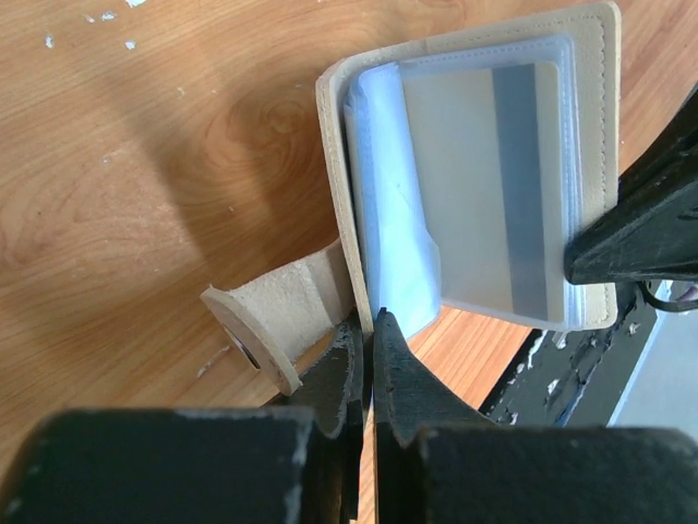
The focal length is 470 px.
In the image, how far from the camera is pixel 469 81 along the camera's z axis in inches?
5.40

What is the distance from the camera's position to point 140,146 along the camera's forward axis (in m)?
0.129

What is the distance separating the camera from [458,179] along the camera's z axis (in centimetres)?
15.2

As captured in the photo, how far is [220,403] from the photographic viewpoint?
0.483 feet

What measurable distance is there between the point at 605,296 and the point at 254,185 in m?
0.118

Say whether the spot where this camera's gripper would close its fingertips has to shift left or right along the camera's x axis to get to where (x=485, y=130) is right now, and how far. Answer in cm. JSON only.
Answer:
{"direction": "right", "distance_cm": 3.4}

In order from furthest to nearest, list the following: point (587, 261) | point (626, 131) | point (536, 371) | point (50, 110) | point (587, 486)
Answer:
point (626, 131), point (536, 371), point (587, 261), point (50, 110), point (587, 486)

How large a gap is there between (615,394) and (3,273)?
36.6cm

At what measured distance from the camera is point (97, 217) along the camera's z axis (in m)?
0.124

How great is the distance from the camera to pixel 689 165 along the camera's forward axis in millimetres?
124

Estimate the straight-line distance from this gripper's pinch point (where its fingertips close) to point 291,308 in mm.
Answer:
37

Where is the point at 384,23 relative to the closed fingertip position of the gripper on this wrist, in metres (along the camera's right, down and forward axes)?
(0.007, -0.110, 0.030)

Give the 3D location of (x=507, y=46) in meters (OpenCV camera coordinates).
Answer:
(0.044, -0.059, 0.127)

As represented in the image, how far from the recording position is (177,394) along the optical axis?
0.455 ft

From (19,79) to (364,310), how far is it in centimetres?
9.8

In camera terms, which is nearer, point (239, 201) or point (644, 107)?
point (239, 201)

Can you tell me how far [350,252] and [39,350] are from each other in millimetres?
79

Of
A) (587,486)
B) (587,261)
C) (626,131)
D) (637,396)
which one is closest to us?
(587,486)

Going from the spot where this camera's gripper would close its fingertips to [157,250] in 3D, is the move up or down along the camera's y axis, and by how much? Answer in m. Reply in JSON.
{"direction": "up", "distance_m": 0.022}

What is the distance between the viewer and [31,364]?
11.7 centimetres

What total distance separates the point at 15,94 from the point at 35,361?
6.3cm

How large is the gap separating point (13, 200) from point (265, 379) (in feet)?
0.279

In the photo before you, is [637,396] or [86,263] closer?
[86,263]

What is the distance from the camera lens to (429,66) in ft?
0.466

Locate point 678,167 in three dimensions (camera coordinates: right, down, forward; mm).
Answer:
(93, -27, 126)

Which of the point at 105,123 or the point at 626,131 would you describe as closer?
the point at 105,123

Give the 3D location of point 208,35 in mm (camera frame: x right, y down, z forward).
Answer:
(-40, -65, 138)
